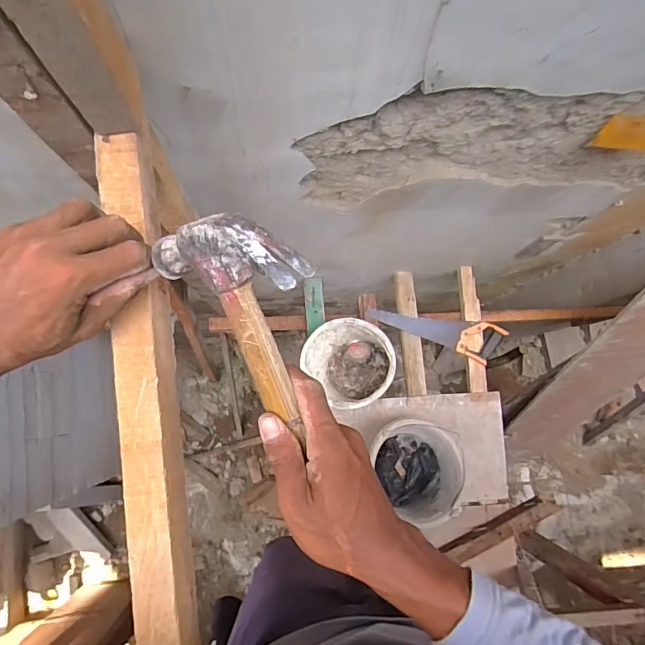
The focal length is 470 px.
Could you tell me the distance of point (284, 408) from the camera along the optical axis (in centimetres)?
32.8

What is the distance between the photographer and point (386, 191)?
0.827 metres

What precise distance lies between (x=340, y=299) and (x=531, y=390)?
75.8 cm

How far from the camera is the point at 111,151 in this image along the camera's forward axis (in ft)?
1.355

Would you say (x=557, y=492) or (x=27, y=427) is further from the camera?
(x=557, y=492)

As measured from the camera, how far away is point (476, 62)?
1.730 feet

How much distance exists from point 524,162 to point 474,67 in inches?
12.16

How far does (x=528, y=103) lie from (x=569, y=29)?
0.441ft

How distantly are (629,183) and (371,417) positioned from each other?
2.737 ft

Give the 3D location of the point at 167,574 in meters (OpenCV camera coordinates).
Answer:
(-0.119, 0.194, 0.362)

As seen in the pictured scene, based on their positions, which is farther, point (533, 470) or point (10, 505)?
point (533, 470)

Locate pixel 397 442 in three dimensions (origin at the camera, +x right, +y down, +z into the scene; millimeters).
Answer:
(191, 307, 1211)

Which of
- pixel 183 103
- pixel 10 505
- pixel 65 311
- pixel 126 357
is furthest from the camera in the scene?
pixel 10 505

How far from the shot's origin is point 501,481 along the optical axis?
134.3cm

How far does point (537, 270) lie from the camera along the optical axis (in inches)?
67.34

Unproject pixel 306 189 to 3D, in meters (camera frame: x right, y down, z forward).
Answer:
(-0.027, -0.226, 0.806)

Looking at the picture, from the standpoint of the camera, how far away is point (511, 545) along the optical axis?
51.41 inches

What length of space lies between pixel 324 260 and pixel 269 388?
3.041 ft

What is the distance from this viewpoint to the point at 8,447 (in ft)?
4.060

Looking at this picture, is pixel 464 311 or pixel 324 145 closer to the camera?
pixel 324 145

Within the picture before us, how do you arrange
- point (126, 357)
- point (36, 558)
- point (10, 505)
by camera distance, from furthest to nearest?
1. point (36, 558)
2. point (10, 505)
3. point (126, 357)

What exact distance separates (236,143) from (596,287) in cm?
126.5

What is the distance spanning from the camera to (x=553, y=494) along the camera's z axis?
249.2 cm
